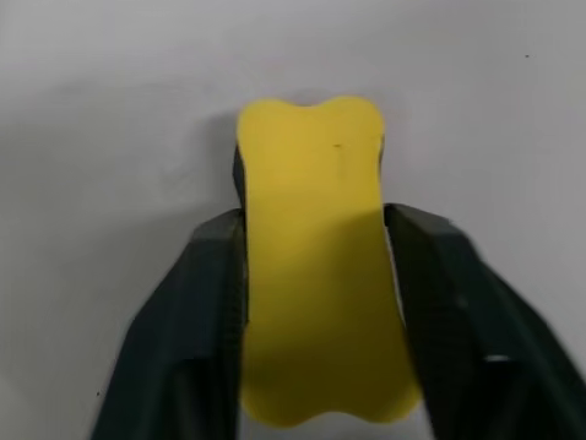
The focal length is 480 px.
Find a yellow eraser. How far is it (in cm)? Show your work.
Position in the image: (321, 257)
Edge pixels: (316, 104), (331, 411)
Size in the image = √((331 - 316)² + (411 - 104)²) = 307 px
Real size ≈ 6.0 cm
Distance from the camera = focal length × real size / size in the image = 480 × 6.0 / 307 = 9.4 cm
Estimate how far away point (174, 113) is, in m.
0.123
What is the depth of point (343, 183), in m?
0.097
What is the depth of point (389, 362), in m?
0.086
